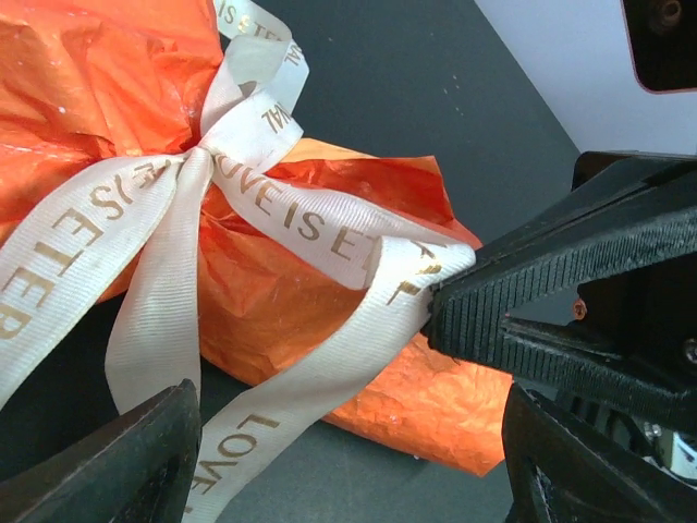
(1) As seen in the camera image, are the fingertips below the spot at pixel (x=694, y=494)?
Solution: No.
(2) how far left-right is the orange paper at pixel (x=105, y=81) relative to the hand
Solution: Left by 69 mm.
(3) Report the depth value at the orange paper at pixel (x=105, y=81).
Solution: Roughly 116 mm.
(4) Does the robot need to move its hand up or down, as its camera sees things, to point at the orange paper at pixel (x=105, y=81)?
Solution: Up.
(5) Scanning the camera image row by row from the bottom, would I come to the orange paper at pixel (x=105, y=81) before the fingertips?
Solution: No.
